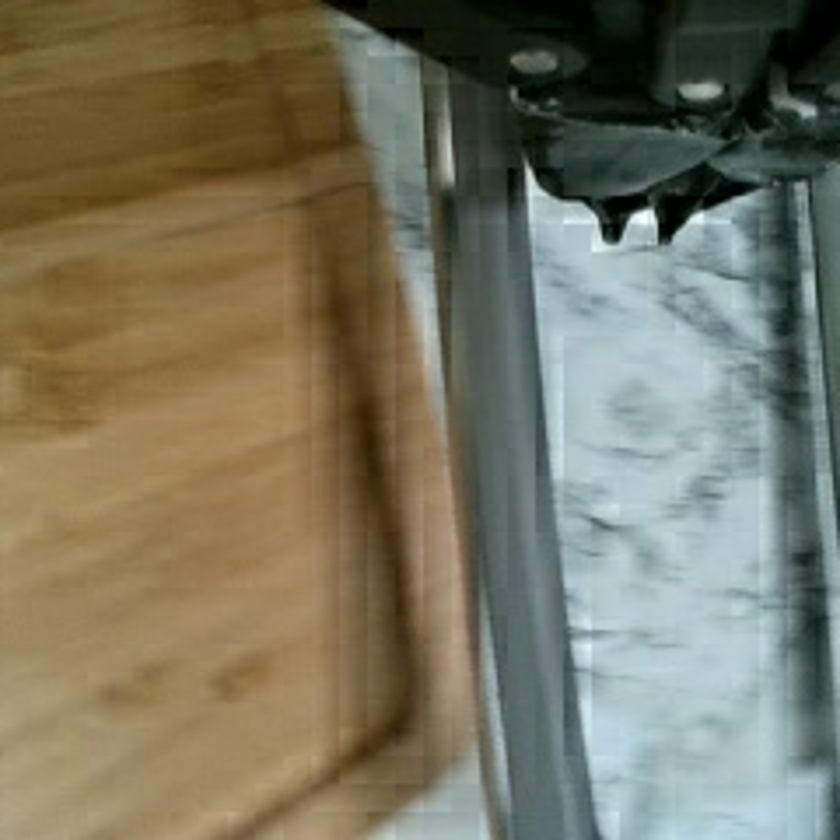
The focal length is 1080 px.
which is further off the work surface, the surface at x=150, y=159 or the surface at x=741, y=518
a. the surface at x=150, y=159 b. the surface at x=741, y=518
a.
